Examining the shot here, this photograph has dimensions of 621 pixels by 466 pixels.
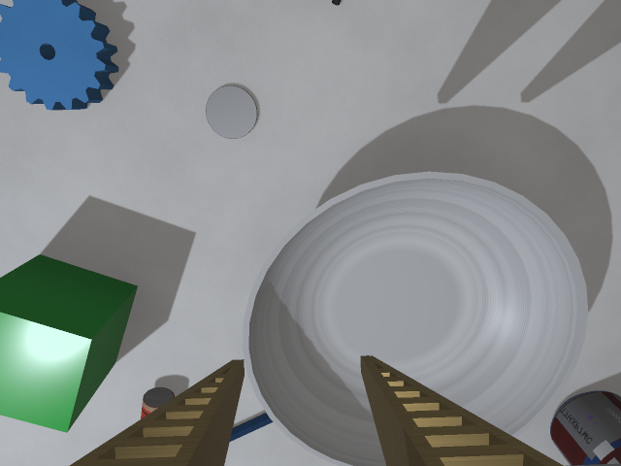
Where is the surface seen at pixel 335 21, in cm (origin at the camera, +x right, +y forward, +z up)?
(1.2, 19.6, 10.1)

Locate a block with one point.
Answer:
(57,339)

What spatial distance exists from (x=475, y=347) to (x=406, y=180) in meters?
0.13

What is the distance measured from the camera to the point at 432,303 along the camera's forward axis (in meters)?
0.24

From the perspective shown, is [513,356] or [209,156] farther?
[513,356]

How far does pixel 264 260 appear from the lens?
0.23m

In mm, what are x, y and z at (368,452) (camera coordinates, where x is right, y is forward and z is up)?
(33, 234, -127)

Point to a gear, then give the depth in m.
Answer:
(73, 48), 0.182 m

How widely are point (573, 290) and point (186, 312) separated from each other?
0.682 feet

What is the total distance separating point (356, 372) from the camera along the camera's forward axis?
250 millimetres

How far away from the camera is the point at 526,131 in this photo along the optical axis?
21.4cm

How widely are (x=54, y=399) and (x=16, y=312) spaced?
0.150 feet

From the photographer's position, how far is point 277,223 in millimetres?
226

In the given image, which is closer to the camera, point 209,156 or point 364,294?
point 209,156

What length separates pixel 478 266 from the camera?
0.23 meters

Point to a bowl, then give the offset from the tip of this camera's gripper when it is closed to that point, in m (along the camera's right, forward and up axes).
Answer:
(415, 307), offset (0.064, 0.120, -0.005)

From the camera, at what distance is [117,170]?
0.21 metres

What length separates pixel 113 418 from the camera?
0.26 metres

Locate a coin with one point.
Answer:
(231, 112)

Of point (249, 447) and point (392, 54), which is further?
point (249, 447)

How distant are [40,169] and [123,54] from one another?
2.96 inches
